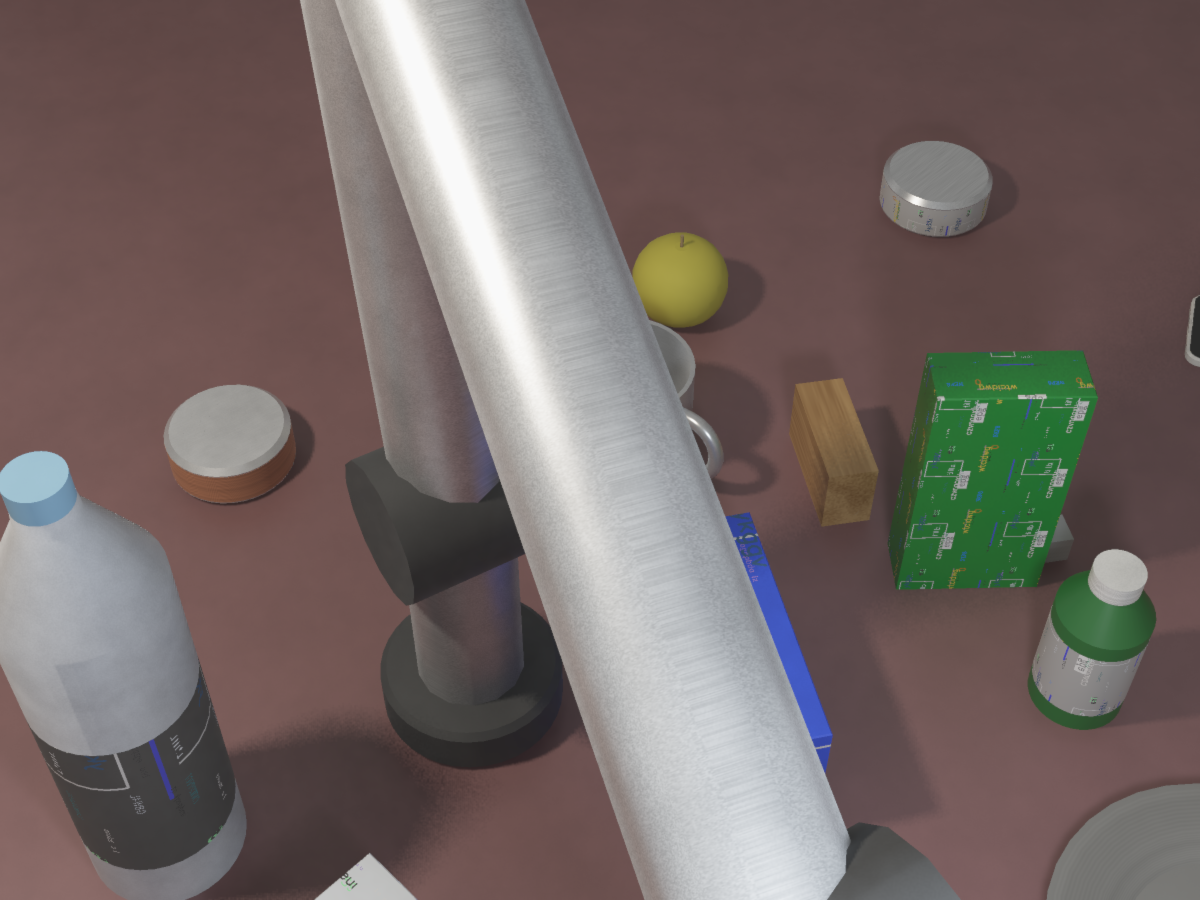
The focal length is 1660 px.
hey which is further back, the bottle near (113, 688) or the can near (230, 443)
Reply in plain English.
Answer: It's the can.
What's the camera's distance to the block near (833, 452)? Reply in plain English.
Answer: That's 108.4 centimetres.
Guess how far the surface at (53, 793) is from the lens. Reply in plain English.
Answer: It's roughly 97.0 centimetres from the lens.
